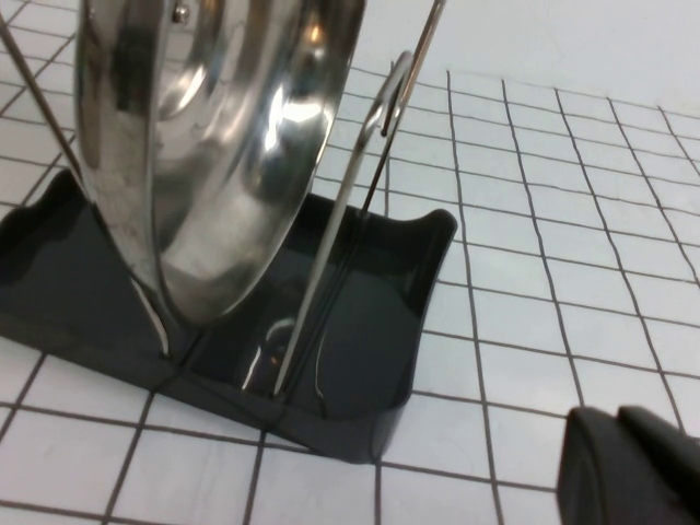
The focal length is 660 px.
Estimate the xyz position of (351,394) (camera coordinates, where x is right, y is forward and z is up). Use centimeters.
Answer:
(0.2, 30.3, -5.4)

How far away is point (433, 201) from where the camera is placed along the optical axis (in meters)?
0.43

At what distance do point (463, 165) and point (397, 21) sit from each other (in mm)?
147

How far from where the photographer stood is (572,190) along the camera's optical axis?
47.6cm

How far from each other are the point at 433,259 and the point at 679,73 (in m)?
0.35

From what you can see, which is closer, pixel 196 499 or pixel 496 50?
pixel 196 499

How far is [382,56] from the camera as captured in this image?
1.824 ft

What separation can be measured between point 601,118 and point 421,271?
0.29 m

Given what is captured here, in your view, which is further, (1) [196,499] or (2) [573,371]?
(2) [573,371]

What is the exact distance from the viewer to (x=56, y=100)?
16.96 inches

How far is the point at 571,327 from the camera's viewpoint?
0.37 metres

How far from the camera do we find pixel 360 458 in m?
0.28

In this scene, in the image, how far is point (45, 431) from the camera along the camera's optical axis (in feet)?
0.87

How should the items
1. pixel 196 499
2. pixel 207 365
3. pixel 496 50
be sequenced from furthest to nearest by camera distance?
pixel 496 50
pixel 207 365
pixel 196 499

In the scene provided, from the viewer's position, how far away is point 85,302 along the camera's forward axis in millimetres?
313

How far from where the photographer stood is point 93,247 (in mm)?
339

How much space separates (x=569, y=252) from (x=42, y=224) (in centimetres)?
30.7

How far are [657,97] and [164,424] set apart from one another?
1.700 ft

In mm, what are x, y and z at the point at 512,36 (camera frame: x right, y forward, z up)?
(135, 550, 198)

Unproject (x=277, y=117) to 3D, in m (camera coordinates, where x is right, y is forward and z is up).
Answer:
(-0.034, 0.318, 0.076)

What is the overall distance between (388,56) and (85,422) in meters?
0.40

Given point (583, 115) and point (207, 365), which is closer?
point (207, 365)

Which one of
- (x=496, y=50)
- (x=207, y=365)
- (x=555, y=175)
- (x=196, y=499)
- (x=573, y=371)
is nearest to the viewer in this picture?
(x=196, y=499)
